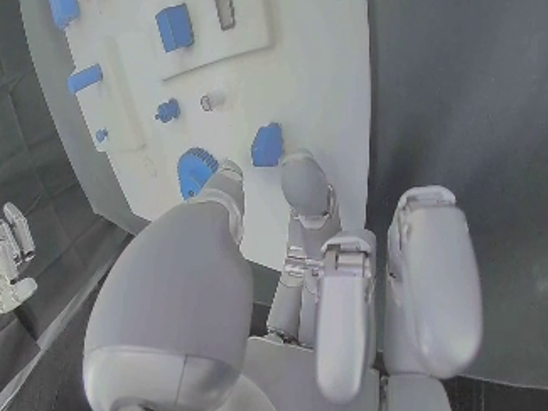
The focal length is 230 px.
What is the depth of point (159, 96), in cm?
19.2
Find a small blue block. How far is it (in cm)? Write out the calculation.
Position in the image: (174, 24)
Edge pixels: (170, 6), (180, 47)
Span in pixels = √((180 − 170)² + (47 − 6)²) = 42 px
Actual span ≈ 2.3 cm
Distance = focal length × actual span / span in pixels = 230 × 2.3 / 42 = 12.6 cm
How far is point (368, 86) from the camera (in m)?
0.105
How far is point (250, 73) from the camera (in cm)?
13.6
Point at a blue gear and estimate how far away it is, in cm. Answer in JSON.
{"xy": [196, 165], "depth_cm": 19.7}
